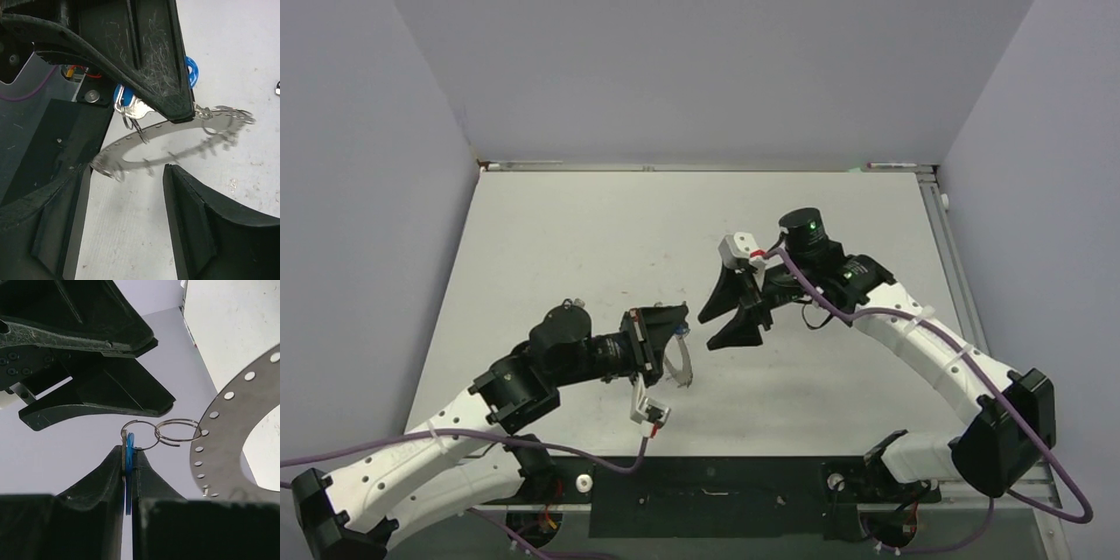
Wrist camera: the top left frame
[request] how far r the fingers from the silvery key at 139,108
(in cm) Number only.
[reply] 3.8
